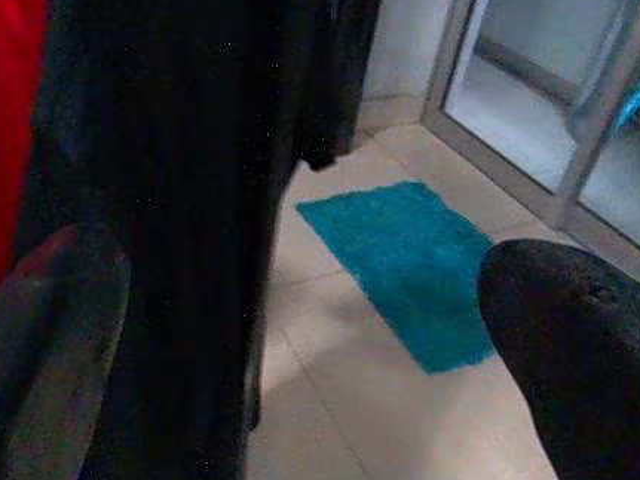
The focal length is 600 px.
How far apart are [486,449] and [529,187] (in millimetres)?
671

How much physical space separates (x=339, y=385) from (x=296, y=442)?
0.399ft

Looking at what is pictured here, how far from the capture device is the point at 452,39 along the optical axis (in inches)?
58.88

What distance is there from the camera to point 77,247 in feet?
0.273

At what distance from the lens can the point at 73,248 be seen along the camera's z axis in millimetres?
83

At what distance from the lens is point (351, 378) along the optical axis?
1.015 m

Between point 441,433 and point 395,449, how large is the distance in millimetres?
80

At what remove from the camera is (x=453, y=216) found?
1.356 metres

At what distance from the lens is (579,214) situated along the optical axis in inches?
53.16

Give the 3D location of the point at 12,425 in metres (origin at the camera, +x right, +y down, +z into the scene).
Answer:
(-0.031, 0.019, 0.059)

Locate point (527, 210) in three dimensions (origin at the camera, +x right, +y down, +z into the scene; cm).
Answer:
(46.6, -6.8, 140.8)

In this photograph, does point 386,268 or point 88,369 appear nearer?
point 88,369

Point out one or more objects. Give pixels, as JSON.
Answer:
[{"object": "black garment", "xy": [180, 195]}]

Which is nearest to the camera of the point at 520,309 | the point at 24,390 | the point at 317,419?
the point at 24,390

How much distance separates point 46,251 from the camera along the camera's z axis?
82mm

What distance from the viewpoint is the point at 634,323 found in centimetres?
7.3

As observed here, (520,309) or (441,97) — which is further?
(441,97)

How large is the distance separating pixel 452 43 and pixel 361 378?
2.938 ft
